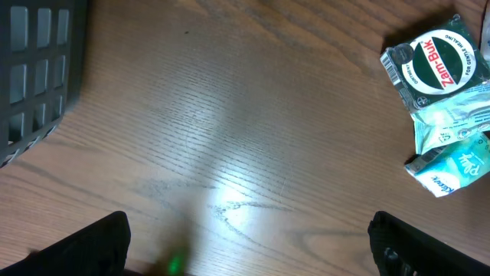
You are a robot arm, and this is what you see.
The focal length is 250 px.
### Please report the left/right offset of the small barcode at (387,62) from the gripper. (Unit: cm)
right 13.2

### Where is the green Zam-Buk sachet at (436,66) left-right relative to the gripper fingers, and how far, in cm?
right 16.5

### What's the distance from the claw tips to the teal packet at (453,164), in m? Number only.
0.265

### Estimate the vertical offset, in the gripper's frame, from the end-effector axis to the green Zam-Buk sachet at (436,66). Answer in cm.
up 3.5

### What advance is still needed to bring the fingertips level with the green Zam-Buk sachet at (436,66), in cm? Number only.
14.9

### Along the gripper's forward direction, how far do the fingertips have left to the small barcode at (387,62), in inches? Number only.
6.6

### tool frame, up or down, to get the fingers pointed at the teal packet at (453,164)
down

